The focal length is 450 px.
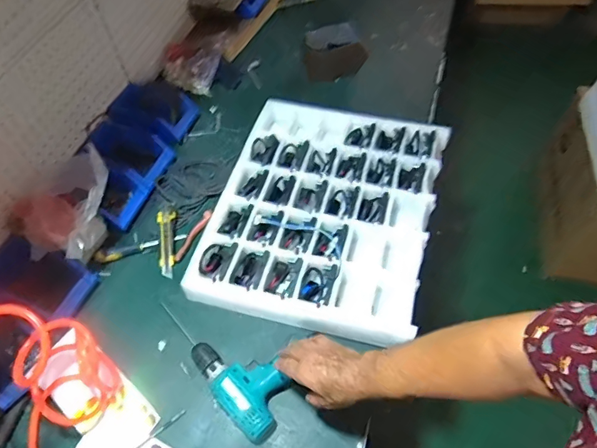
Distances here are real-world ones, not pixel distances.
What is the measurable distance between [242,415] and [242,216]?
385 millimetres

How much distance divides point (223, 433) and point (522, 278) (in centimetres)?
148.1

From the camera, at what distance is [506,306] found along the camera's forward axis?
1.90 m

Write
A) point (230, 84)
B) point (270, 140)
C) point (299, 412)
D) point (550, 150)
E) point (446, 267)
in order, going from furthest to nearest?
point (446, 267) → point (550, 150) → point (230, 84) → point (270, 140) → point (299, 412)

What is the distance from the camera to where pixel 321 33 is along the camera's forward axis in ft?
4.08

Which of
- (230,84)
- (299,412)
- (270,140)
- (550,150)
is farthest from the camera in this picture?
(550,150)

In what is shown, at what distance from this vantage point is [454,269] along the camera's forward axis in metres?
1.93

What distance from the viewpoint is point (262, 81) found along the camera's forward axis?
1278mm

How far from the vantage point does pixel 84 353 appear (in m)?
0.68

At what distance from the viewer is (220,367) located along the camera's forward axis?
2.481 feet

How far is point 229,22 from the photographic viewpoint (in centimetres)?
132.4

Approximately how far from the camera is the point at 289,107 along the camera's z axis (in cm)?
110.4

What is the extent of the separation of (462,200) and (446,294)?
44.8cm

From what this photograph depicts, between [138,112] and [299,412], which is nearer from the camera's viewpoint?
[299,412]

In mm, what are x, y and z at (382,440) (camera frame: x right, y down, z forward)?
(247, 638, 1322)

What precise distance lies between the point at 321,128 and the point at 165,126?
37.6 cm

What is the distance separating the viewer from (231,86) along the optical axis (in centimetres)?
127.0

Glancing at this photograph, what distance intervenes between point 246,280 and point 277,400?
0.747ft

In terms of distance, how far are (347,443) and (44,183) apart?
30.85 inches

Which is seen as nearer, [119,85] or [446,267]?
[119,85]

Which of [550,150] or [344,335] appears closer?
[344,335]

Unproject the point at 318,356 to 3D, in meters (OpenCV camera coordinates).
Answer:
(0.029, 0.193, 0.647)

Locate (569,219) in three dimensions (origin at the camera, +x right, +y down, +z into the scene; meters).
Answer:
(0.977, -0.017, 1.624)
